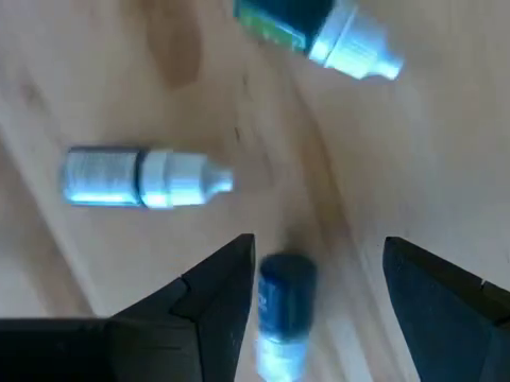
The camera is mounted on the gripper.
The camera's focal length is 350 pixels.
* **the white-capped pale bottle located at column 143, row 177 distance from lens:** 98 millimetres
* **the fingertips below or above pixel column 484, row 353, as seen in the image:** above
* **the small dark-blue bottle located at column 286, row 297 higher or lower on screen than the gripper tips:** lower
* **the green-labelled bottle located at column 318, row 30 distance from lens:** 94 millimetres
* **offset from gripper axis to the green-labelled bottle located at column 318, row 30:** left 4 millimetres, up 65 millimetres
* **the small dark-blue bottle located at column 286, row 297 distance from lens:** 109 millimetres
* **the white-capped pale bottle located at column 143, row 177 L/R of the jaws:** left
